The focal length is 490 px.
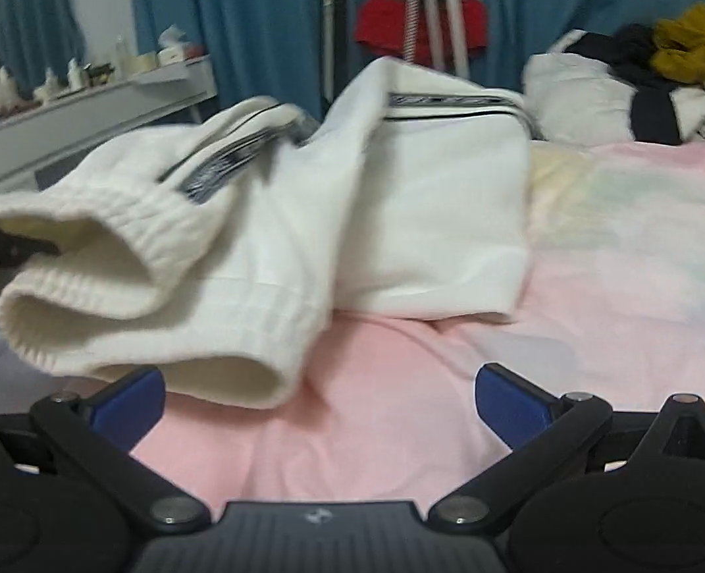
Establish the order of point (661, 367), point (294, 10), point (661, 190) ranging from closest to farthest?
1. point (661, 367)
2. point (661, 190)
3. point (294, 10)

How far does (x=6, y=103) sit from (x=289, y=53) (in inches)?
41.04

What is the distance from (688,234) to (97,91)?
4.804 ft

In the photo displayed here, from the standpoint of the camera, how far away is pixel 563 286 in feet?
1.09

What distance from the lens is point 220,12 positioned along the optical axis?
166.2cm

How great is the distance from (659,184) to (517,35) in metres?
1.16

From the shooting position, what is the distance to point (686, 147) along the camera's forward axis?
47.7cm

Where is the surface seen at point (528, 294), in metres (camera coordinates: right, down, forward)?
(0.126, 0.006, 0.333)

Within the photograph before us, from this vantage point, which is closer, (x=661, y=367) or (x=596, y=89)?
(x=661, y=367)

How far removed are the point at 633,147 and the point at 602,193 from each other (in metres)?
0.14

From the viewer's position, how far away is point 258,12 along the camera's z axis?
1.60m

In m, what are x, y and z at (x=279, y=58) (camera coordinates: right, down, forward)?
(-0.268, -0.851, 1.678)

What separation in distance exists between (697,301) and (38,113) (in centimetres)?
140.5

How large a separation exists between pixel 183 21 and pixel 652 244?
1.98 m

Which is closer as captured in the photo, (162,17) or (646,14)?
(646,14)

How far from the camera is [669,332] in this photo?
27.2 cm

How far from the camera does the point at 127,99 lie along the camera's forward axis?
1347 mm

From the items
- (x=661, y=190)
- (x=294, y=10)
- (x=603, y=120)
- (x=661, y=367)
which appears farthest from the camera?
(x=294, y=10)

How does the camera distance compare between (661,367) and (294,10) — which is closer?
(661,367)

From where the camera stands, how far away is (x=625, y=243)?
361 mm

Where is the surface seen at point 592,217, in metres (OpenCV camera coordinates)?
(0.216, -0.059, 0.399)

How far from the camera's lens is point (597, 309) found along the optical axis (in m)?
0.30

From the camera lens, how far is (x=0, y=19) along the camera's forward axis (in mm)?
1143
